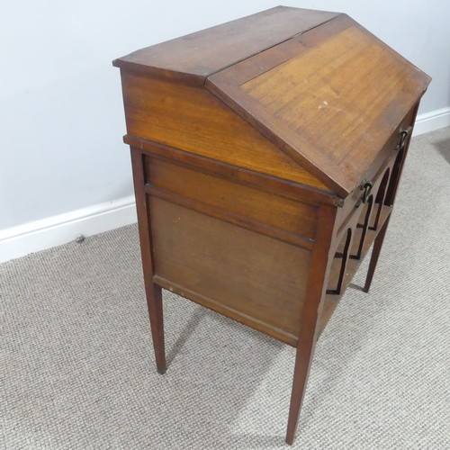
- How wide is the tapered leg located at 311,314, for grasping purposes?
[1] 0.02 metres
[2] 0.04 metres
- 2
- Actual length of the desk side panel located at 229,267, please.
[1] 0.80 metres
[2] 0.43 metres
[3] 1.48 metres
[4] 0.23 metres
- 2
